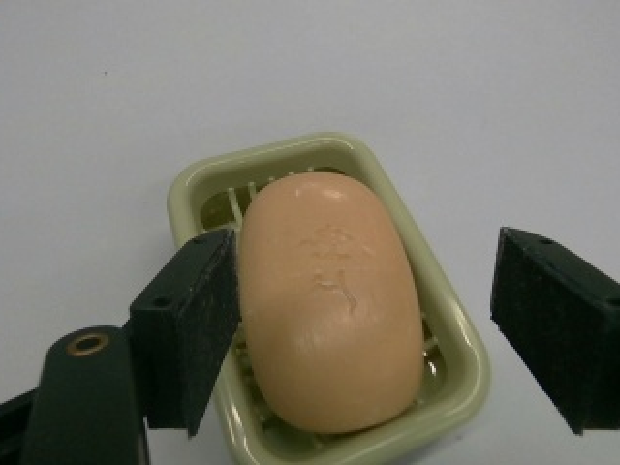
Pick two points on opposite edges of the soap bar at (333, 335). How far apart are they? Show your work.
True span ≈ 8.3 cm
Edges: (306, 172), (349, 430)
Apparent span = √((349 − 306)² + (430 − 172)²) = 262 px
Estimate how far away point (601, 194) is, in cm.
21.8
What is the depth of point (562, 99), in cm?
25.6
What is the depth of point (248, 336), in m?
0.12
